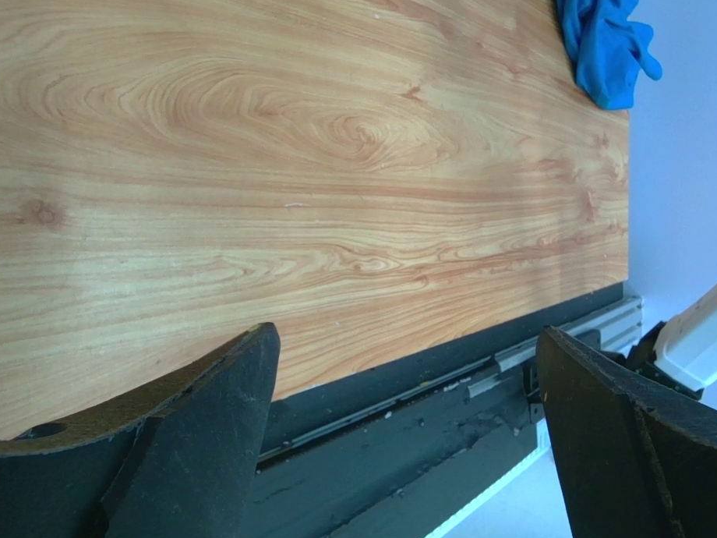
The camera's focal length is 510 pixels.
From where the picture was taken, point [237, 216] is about 29.2 centimetres away.
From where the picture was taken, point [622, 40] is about 58.8 centimetres away.
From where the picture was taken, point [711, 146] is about 69.8 centimetres away.
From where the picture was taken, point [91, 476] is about 6.5 centimetres away.
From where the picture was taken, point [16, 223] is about 22.4 centimetres away.
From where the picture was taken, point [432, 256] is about 41.5 centimetres away.
